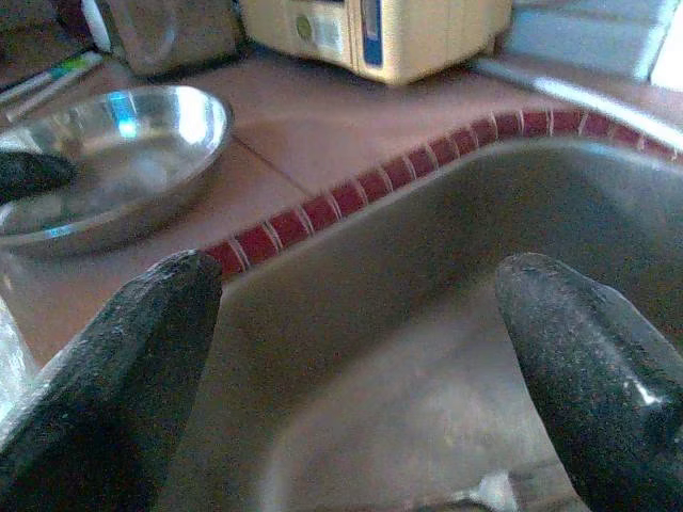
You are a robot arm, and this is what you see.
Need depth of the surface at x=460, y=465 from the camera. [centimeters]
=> Close to 27.4 cm.
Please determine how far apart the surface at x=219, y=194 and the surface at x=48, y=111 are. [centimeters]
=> About 25.2 cm apart.
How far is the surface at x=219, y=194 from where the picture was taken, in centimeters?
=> The surface at x=219, y=194 sits about 25.4 cm away.
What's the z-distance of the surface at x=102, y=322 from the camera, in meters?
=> Estimated at 0.066 m.
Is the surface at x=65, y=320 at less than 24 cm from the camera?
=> yes
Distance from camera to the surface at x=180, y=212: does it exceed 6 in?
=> yes
